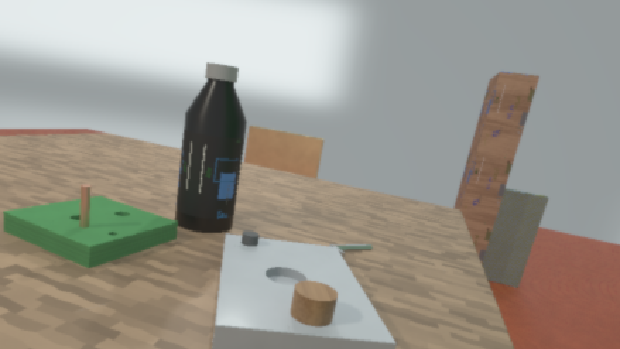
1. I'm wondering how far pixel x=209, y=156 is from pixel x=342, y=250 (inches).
approximately 6.0 inches
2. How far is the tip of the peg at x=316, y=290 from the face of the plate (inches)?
approximately 0.6 inches
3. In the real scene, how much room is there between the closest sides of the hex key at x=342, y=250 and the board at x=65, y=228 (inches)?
approximately 5.7 inches
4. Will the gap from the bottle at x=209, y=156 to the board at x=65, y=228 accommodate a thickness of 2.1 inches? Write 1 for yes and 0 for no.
0
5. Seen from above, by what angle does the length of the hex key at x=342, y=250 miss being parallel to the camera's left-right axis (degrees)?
approximately 32 degrees
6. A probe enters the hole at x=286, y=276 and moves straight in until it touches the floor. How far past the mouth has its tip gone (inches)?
approximately 0.3 inches
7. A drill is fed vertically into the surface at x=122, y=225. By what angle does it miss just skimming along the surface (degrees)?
approximately 90 degrees
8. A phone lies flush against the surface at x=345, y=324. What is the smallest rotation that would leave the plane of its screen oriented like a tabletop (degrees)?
approximately 0 degrees
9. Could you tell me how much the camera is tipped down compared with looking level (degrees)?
approximately 9 degrees
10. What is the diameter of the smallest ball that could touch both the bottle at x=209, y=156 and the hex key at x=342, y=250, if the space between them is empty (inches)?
approximately 3.9 inches
